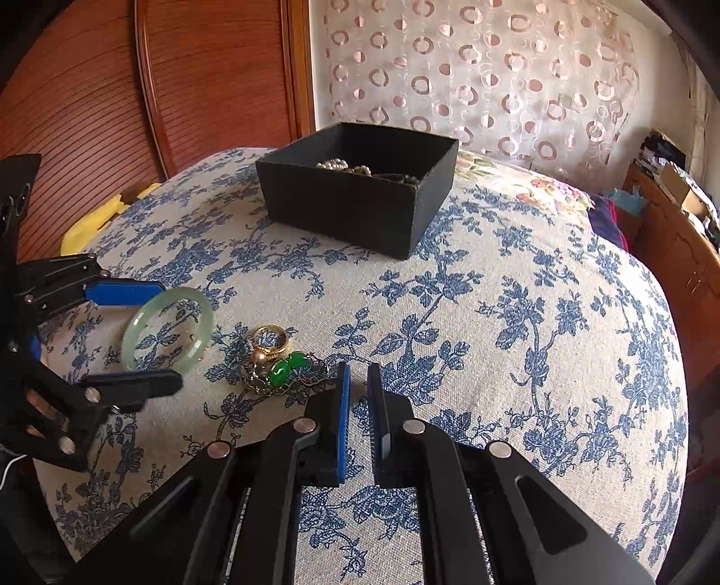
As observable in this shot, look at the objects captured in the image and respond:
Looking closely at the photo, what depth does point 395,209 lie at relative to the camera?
158 millimetres

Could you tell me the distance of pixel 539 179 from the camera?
952mm

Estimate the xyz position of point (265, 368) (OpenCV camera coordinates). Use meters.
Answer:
(-0.047, 0.032, 0.131)

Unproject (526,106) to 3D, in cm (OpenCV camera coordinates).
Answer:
(110.6, -129.4, 122.2)

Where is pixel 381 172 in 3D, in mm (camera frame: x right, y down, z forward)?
(24, -135, 264)

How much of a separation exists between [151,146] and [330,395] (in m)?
0.997

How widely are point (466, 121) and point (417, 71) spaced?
0.497m

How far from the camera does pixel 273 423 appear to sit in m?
0.117

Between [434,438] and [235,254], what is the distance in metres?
0.189

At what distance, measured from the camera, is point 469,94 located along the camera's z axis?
1356mm

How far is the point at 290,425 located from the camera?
0.076 metres

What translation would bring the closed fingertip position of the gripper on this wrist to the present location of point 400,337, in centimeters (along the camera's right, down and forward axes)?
(2.1, -1.8, 1.7)

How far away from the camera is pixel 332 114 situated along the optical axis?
1.891 m

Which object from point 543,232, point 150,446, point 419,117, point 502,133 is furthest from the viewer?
point 419,117

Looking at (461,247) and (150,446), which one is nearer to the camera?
(150,446)

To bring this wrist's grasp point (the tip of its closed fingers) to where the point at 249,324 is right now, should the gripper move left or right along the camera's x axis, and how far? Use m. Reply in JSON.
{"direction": "left", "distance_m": 0.065}

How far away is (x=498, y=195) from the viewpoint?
0.251 metres

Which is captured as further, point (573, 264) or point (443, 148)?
point (443, 148)

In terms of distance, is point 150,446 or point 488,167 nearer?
point 150,446

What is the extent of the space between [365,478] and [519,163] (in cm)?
212.4

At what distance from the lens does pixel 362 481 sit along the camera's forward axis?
10.0cm

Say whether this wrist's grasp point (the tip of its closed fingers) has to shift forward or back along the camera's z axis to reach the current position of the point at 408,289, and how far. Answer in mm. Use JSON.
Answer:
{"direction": "forward", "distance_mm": 40}

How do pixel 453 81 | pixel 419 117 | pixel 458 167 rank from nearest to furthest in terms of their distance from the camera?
pixel 458 167 → pixel 453 81 → pixel 419 117

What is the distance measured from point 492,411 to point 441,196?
0.172m

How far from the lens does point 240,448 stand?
2.80 inches

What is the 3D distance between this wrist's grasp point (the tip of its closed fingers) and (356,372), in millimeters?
6

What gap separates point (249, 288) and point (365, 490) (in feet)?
0.454
